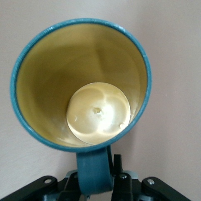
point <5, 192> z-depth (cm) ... 17.2
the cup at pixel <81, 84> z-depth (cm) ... 16.6
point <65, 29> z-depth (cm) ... 10.1
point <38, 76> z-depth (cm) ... 11.3
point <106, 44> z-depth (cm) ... 11.3
